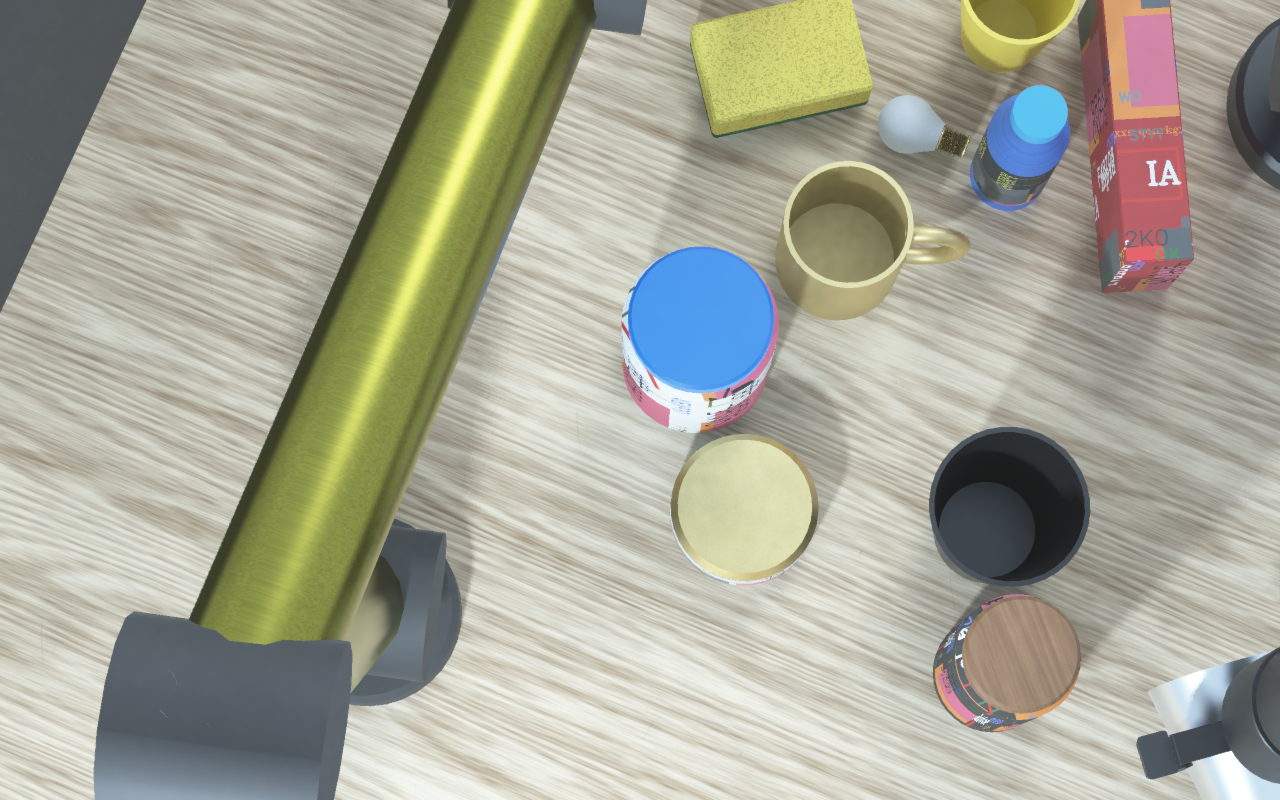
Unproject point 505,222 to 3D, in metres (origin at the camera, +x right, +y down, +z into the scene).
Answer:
(-0.059, -0.078, 1.336)

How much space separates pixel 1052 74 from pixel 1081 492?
287 mm

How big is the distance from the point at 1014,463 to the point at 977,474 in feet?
0.107

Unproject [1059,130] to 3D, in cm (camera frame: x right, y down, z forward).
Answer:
(23.0, -14.7, 167.4)

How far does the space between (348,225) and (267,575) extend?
23.67 inches

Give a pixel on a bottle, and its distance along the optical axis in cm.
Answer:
(1021, 148), 169.8 cm

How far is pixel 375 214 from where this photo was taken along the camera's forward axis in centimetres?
131.9

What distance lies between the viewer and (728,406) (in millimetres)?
1711

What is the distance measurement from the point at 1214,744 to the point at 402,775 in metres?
0.469

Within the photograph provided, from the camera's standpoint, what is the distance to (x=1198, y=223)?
1.814 m

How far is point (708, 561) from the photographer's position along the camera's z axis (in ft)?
5.724

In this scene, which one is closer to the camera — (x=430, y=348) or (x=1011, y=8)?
(x=430, y=348)

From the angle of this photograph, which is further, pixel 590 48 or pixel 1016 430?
pixel 590 48

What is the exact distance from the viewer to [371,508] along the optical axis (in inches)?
49.79

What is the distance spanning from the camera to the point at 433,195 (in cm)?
131.4

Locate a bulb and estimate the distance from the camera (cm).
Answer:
(917, 128), 178.9 cm

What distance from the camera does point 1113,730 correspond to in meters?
1.765

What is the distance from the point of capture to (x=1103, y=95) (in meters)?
1.759

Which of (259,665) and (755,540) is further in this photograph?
(755,540)
